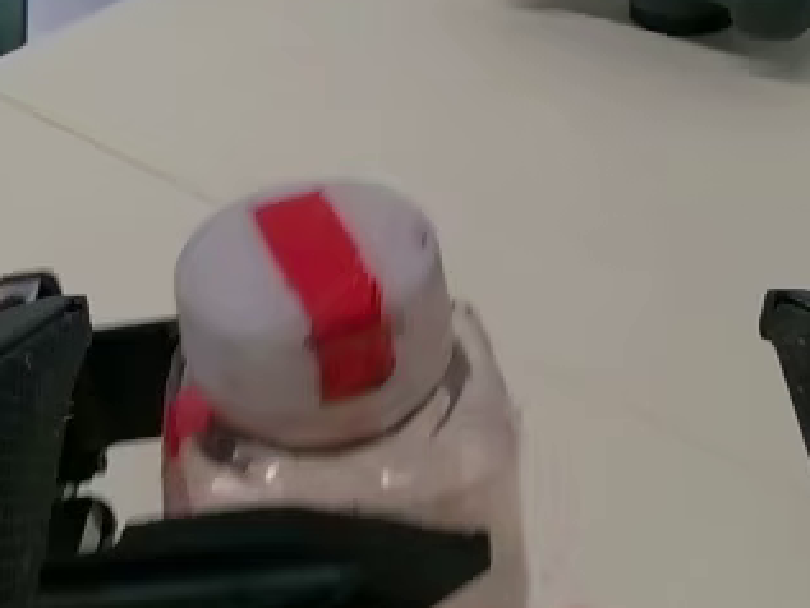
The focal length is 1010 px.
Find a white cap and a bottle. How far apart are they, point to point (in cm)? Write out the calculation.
White cap: pixel (315, 307), depth ≈ 11.9 cm
Bottle: pixel (336, 384), depth ≈ 12.3 cm
Difference across the image ≈ 1.0 cm
Depth difference = 12.3 − 11.9 = 0.4 cm
Total distance = √(difference across the image² + depth difference²) = √(1.0² + 0.4²) = 1.1 cm
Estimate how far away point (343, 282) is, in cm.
12.1
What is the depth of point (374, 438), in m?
0.13
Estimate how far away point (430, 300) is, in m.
0.13
